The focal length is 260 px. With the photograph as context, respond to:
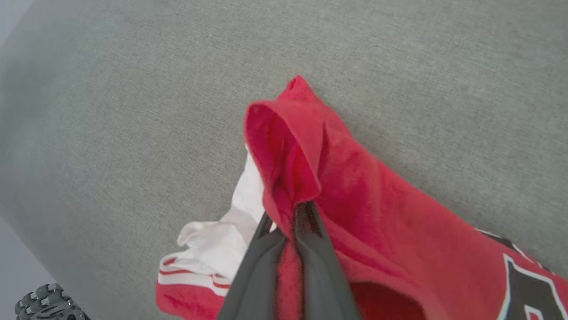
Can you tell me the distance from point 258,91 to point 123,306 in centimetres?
21.6

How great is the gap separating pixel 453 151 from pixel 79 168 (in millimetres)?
333

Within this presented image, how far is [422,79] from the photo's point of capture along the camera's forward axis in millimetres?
187

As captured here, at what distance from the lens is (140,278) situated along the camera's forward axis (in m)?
0.221

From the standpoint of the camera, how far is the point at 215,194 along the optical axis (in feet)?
0.684

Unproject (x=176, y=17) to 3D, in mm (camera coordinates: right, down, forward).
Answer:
(-112, -150, 266)

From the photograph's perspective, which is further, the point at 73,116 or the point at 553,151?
the point at 73,116

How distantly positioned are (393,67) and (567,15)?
142 millimetres

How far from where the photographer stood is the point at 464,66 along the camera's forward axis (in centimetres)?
18.3

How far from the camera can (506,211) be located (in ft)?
0.515

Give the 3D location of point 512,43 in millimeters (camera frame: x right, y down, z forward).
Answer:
(171, -86, 182)

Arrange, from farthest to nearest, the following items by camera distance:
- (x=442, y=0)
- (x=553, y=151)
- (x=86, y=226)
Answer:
(x=86, y=226) > (x=442, y=0) > (x=553, y=151)

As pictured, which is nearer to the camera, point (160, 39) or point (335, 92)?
point (335, 92)

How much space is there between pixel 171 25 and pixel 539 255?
353 millimetres

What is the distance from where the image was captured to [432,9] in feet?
0.666

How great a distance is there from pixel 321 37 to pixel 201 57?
0.113 m

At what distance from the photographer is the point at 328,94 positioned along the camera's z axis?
7.89 inches

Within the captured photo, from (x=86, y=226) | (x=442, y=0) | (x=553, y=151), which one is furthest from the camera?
(x=86, y=226)

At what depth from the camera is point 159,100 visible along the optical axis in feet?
0.797

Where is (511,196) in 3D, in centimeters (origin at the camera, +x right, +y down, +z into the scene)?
(14.3, 2.3, 15.8)

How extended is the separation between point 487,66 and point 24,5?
2.162ft

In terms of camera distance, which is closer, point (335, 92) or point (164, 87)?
point (335, 92)

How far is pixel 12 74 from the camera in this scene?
0.345 metres
